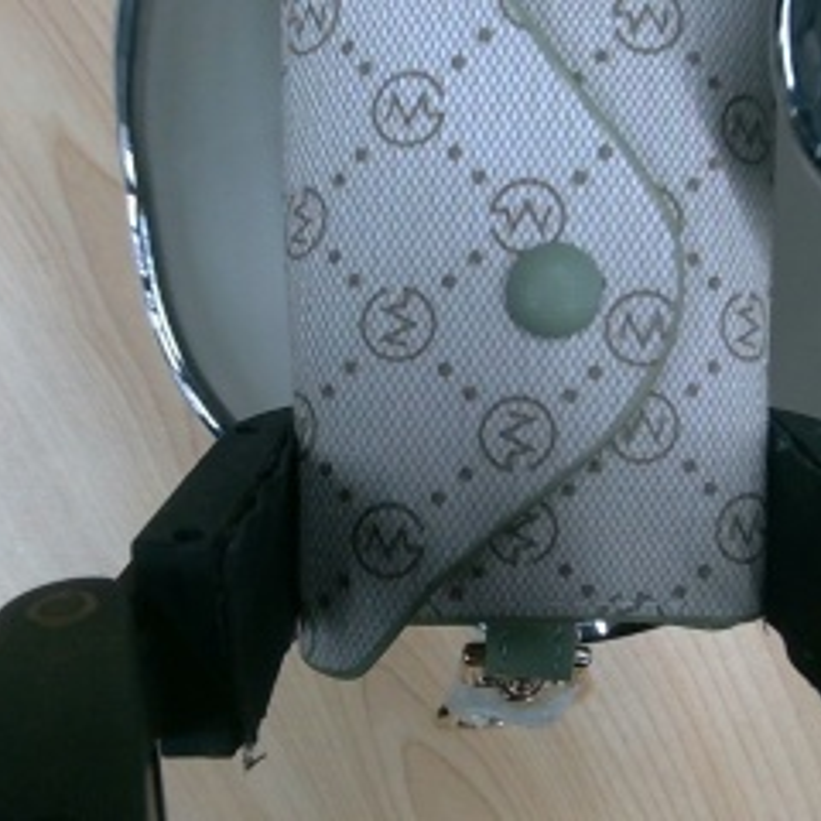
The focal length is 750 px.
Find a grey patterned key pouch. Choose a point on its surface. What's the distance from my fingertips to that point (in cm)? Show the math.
Where the fingertips would meet: pixel (522, 453), depth ≈ 11.2 cm
Grey patterned key pouch: pixel (528, 138), depth ≈ 7.9 cm
Forward = object depth − fingertip depth = 7.9 − 11.2 = -3.3 cm
Right of the fingertips ≈ -0.2 cm
Down from the fingertips ≈ -3.5 cm
Distance = √(forward² + right² + down²) = √((-3.3)² + (-0.2)² + (-3.5)²) = 4.8 cm
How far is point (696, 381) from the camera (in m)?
0.083
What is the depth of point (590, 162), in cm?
7.9
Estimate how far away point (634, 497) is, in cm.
8.4
